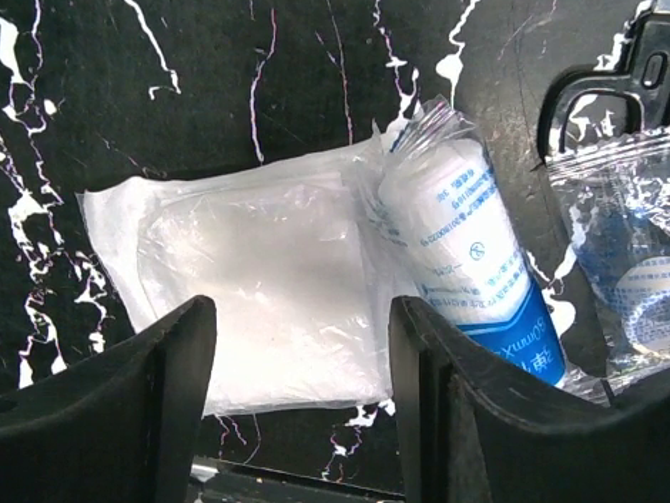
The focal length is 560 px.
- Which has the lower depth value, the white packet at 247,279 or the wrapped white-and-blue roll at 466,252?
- the wrapped white-and-blue roll
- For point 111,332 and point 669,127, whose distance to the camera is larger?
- Point 111,332 is further.
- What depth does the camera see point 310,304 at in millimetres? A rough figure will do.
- 184 mm, roughly.
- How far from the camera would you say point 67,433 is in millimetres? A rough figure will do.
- Maybe 60 mm.
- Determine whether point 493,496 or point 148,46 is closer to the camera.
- point 493,496
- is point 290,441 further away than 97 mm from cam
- yes
